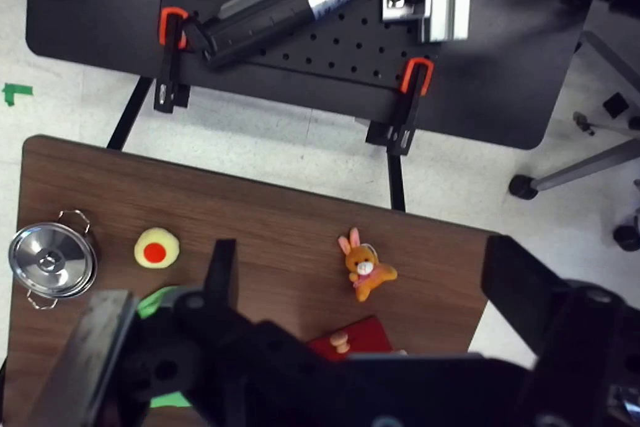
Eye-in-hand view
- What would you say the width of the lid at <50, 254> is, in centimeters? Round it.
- 10 cm
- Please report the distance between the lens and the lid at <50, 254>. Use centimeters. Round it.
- 53 cm
